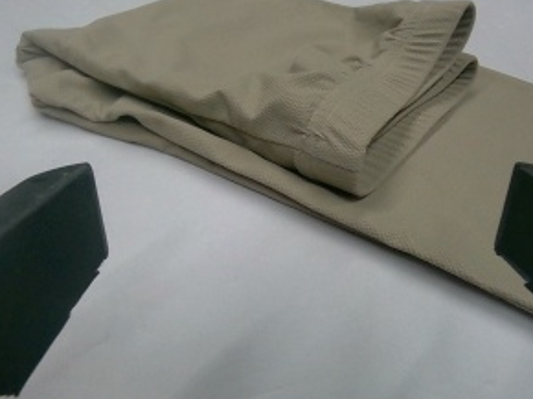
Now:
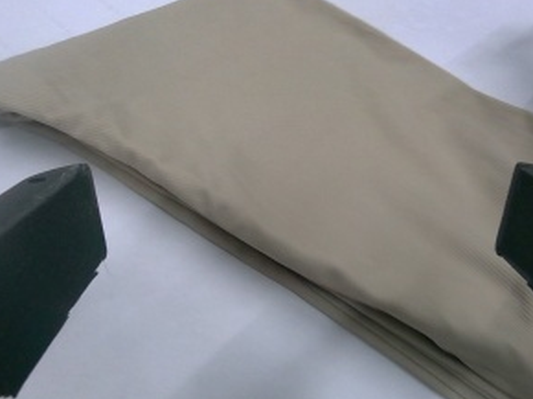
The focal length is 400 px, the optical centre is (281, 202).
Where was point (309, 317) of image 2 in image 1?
[441, 281]
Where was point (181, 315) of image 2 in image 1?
[310, 288]
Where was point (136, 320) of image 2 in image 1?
[267, 296]
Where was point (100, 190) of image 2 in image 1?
[207, 186]
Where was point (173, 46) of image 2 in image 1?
[248, 67]
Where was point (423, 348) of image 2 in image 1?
out of view
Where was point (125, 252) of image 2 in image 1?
[243, 237]
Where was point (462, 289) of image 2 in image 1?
out of view
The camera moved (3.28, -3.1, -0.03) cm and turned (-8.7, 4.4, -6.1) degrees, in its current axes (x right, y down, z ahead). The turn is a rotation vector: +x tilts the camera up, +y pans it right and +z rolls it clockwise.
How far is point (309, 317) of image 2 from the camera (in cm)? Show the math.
Same point in image 1: (441, 281)
Lens distortion: small
With the camera's turn undone = (441, 281) rotated by (8.7, -4.4, 6.1) degrees = (398, 232)
Shift in x = 398 - 309 = 89 px
Pixels from centre = 398 - 281 = 117 px
Depth = (focal length × move right - pixels from centre × move ahead) / shift = (400 × 3.28 - 117 × (-0.03)) / 89 = (1312 - (-3.51)) / 89 = 1315.51 / 89 = 14.8 cm
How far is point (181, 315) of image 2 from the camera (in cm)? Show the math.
Same point in image 1: (310, 288)
Lens distortion: small
With the camera's turn undone = (310, 288) rotated by (8.7, -4.4, 6.1) degrees = (273, 227)
Shift in x = 273 - 181 = 92 px
Pixels from centre = 273 - 281 = -8 px
Depth = (focal length × move right - pixels from centre × move ahead) / shift = (400 × 3.28 - (-8) × (-0.03)) / 92 = (1312 - 0.24) / 92 = 1311.76 / 92 = 14.3 cm
